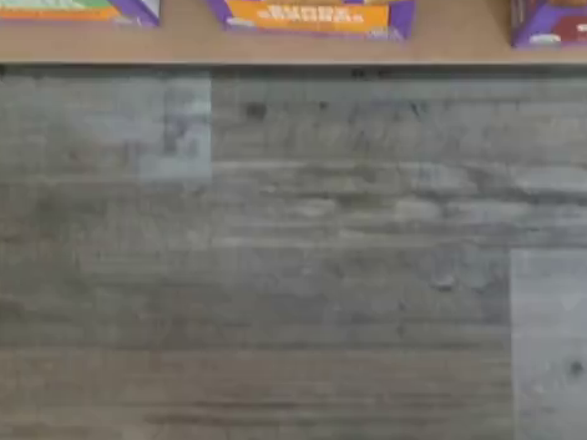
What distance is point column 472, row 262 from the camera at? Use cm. 60.8
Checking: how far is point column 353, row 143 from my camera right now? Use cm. 62.3
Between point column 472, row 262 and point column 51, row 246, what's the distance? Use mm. 351
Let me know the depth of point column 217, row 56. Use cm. 56.8
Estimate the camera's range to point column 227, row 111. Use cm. 63.5
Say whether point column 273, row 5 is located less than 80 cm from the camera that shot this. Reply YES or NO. YES.
